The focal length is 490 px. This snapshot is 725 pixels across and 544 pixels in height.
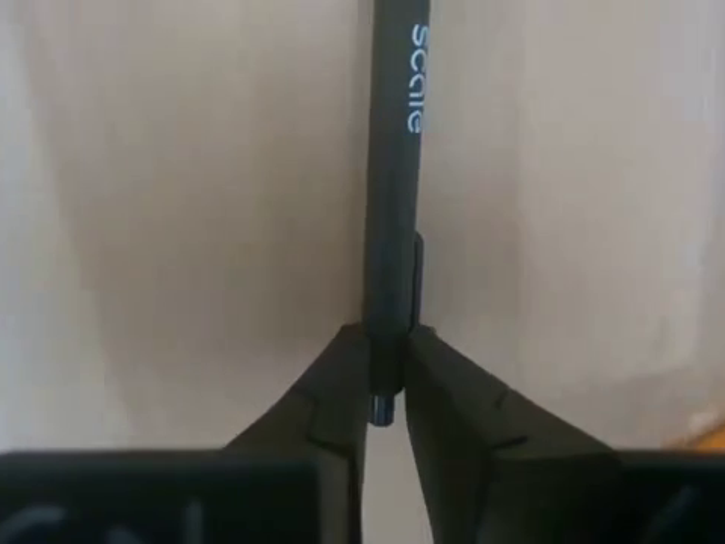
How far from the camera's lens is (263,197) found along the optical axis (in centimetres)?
9.5

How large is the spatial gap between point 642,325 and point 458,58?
7.6 cm

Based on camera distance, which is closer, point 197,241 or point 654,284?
point 197,241

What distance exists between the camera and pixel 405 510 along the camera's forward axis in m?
0.121

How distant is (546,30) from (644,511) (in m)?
0.088

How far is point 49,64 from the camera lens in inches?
3.22

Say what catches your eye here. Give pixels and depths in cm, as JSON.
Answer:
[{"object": "black pen", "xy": [391, 180], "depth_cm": 9.1}]

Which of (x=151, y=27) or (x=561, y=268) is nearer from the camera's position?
(x=151, y=27)

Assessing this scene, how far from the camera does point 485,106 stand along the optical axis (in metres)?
0.097

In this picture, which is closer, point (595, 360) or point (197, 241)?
point (197, 241)

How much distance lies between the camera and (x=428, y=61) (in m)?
0.093

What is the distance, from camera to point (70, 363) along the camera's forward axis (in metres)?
0.097

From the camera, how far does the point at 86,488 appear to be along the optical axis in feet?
0.114

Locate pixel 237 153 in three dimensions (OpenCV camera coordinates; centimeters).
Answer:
(-2.3, -2.2, 9.1)

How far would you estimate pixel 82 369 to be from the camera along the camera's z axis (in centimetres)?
9.8

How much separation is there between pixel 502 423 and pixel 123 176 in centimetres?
7.7

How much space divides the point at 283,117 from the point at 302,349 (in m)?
0.047

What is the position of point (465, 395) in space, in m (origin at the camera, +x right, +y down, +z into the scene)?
(0.015, 0.018, 0.073)
